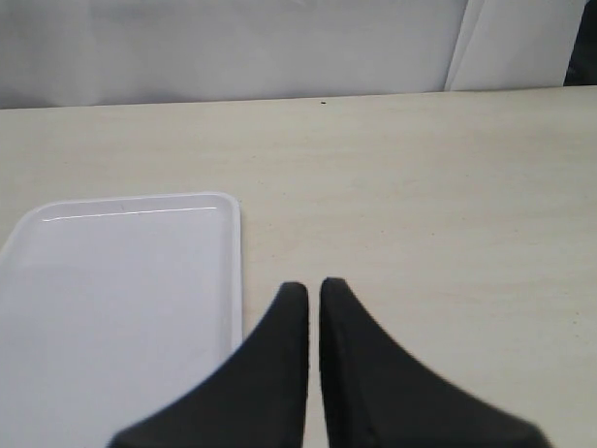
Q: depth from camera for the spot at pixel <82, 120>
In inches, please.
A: about 25.4 in
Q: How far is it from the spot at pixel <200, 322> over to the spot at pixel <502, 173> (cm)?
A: about 37.3 cm
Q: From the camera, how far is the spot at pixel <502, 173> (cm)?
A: about 54.0 cm
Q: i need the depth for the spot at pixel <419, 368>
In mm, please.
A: about 76 mm
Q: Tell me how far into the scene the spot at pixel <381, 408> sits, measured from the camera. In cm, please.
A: about 6.2 cm
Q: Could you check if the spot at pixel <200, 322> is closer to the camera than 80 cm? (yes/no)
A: yes
